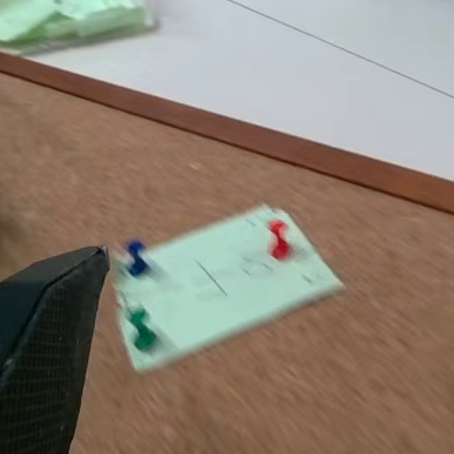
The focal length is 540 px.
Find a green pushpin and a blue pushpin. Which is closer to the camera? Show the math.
Green pushpin: at (145, 340), depth ≈ 17.6 cm
Blue pushpin: at (139, 267), depth ≈ 19.9 cm
Depths: 17.6 < 19.9
Closer: green pushpin
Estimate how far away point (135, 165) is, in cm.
25.2
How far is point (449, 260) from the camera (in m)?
0.192
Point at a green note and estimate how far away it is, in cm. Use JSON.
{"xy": [212, 285], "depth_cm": 19.3}
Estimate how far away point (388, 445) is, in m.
0.146
